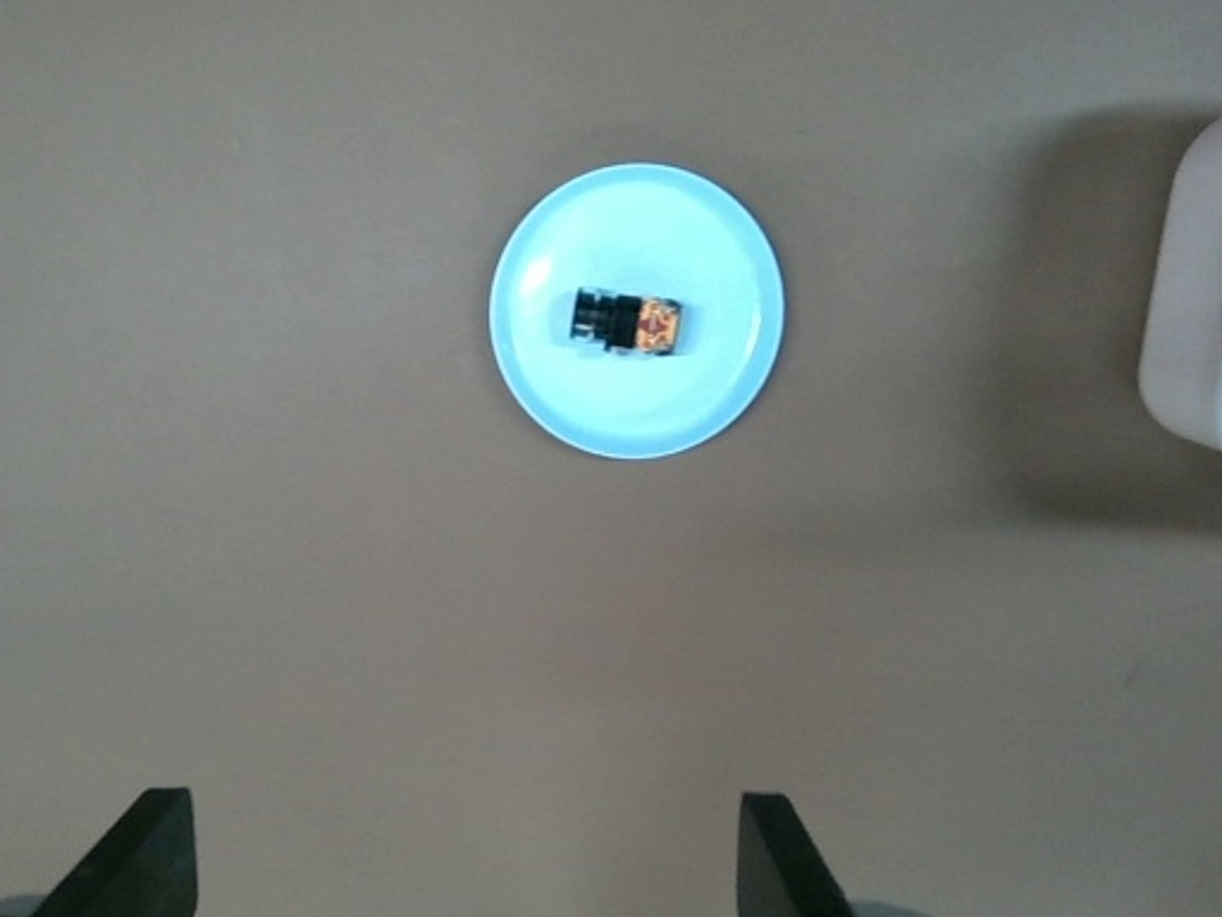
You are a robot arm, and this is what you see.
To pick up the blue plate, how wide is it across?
18.7 cm
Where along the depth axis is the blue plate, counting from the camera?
59.2 cm
